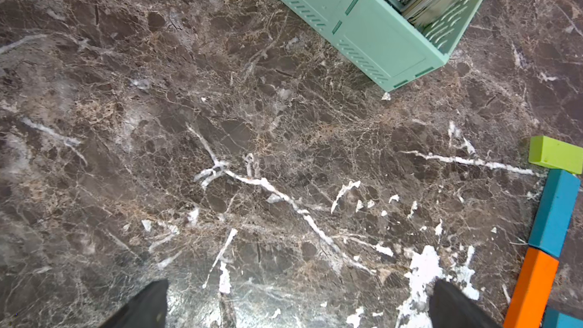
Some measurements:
What's the spacing between the jaw tips and the orange block @ (540, 266)? 34.7 centimeters in a straight line.
Is the teal body block @ (562, 186) within a radius of 20 centimeters around the gripper fingertips? Write 1 for yes and 0 for no. 0
What lateral offset do the fingertips have to make up to be aligned with the short lime-green block @ (551, 154)? 28.9 centimeters to the right, approximately.
How far ahead of the fingertips is the short lime-green block @ (551, 154), measured along the gripper's pointing direction? It's 21.2 centimeters.
